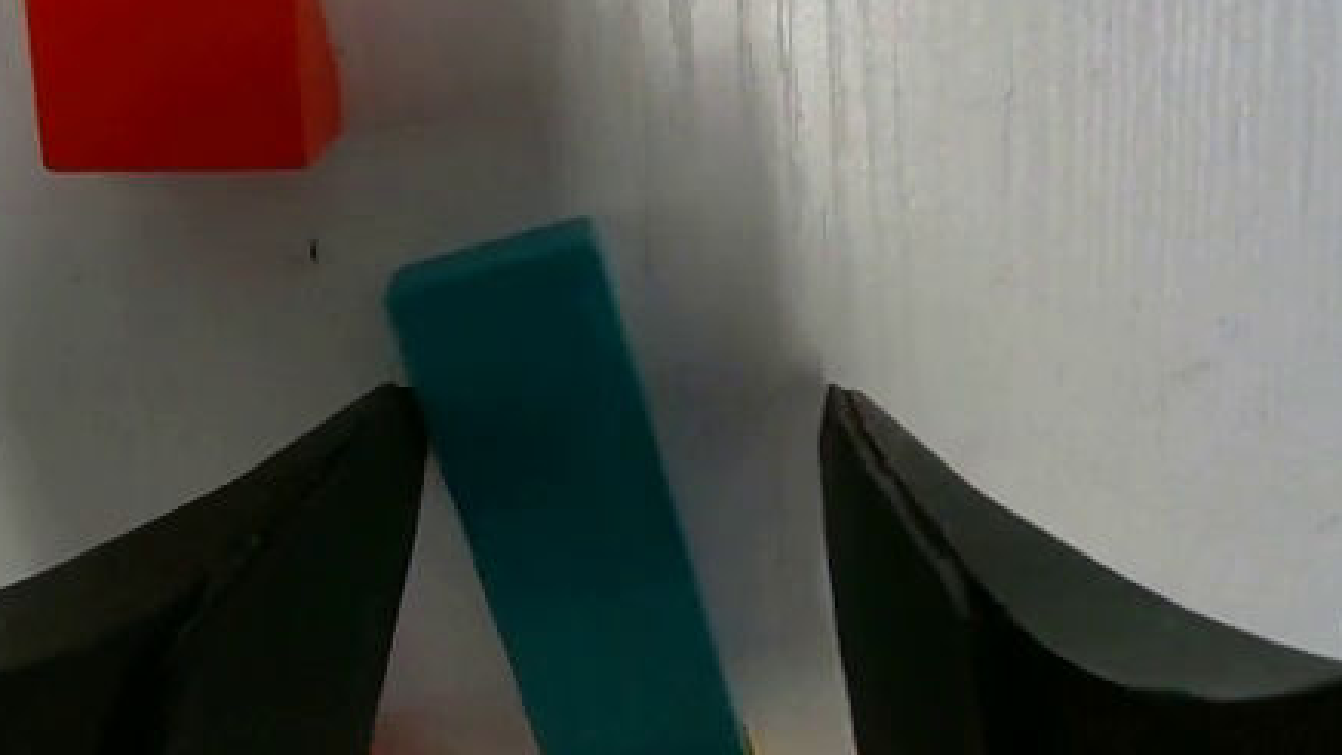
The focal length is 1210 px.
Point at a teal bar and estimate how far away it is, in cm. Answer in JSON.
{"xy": [508, 326], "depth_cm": 13.9}
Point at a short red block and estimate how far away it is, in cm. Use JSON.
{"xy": [182, 56], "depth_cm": 11.4}
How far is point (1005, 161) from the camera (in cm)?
15.1
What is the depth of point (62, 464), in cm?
14.7
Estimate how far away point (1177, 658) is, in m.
0.070
